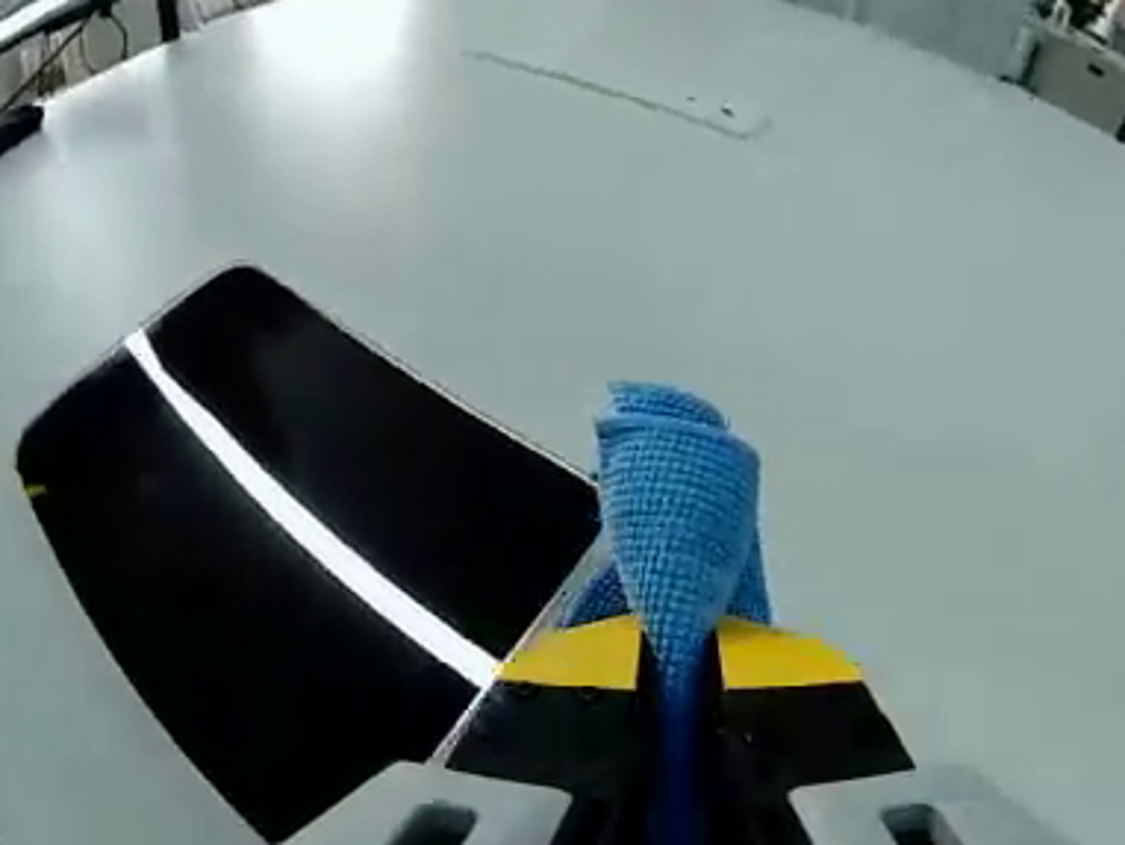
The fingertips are 5.1 cm off the table.
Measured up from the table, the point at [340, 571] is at 0.0 cm.
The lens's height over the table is 17.7 cm.
